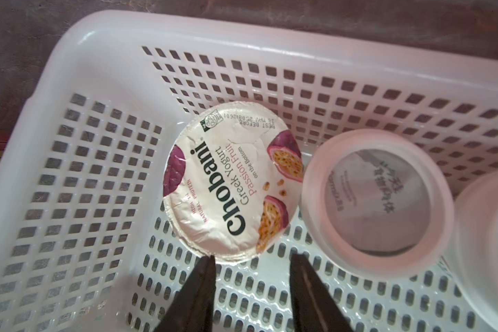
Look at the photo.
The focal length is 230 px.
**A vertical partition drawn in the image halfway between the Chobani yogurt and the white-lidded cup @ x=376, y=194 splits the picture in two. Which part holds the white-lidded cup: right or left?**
right

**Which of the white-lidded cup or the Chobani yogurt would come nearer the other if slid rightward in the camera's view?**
the Chobani yogurt

